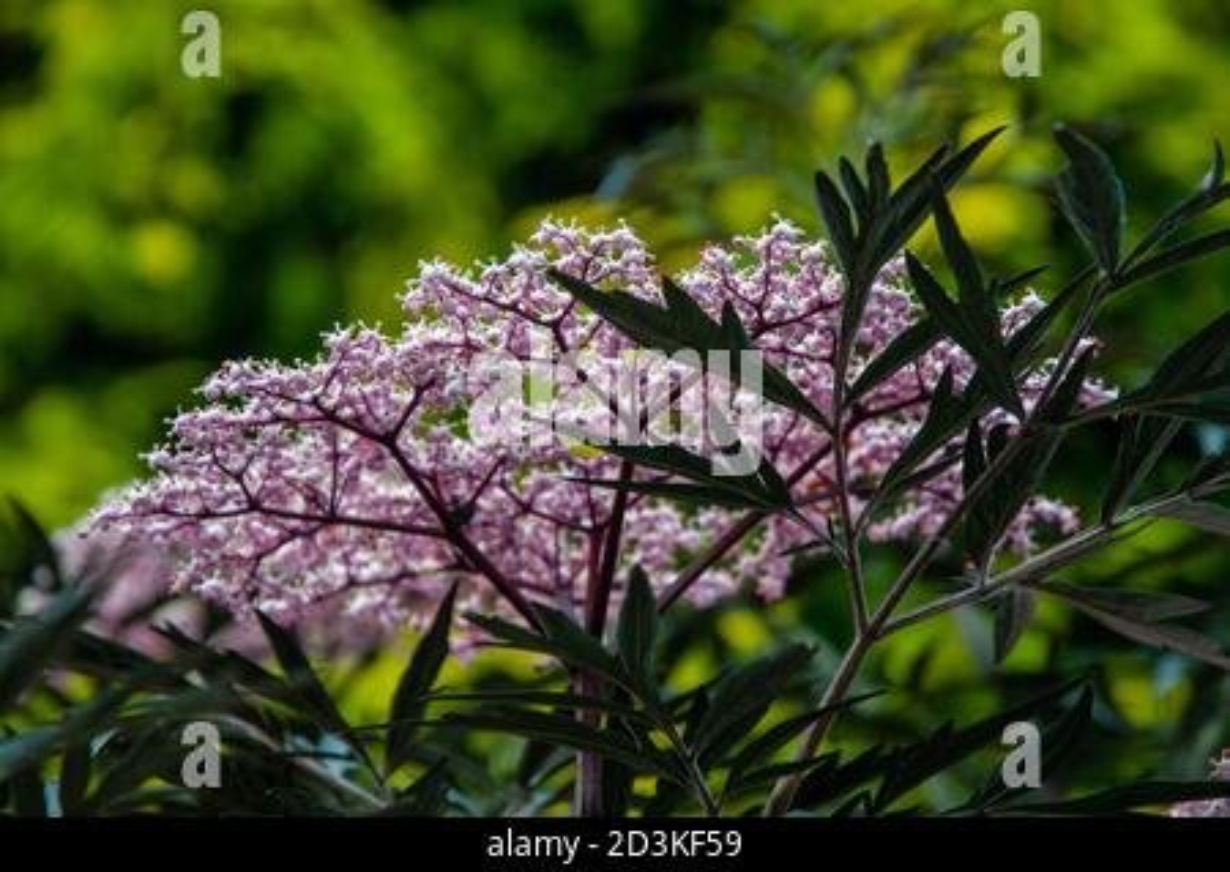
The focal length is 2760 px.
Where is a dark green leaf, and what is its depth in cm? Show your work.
Location: (419, 682)
Endpoints: (386, 769), (455, 583)
Size in pixels = √((455 − 386)² + (769 − 583)²) = 198 px
Actual size ≈ 3.5 cm
Depth = focal length × actual size ÷ size in pixels = 2760 × 3.5 ÷ 198 = 48.8 cm
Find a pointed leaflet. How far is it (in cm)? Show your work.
Location: (684, 332)
Endpoints: (550, 271), (824, 419)
Size in pixels = √((824 − 550)² + (419 − 271)²) = 311 px
Actual size ≈ 4.9 cm
Depth = focal length × actual size ÷ size in pixels = 2760 × 4.9 ÷ 311 = 43.5 cm
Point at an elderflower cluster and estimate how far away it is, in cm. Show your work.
Location: (520, 509)
Endpoints: (94, 518), (1102, 386)
Size in pixels = √((1102 − 94)² + (518 − 386)²) = 1017 px
Actual size ≈ 18.0 cm
Depth = focal length × actual size ÷ size in pixels = 2760 × 18.0 ÷ 1017 = 48.8 cm
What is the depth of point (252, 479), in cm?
48.6
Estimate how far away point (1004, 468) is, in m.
0.444
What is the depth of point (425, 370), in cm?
46.8
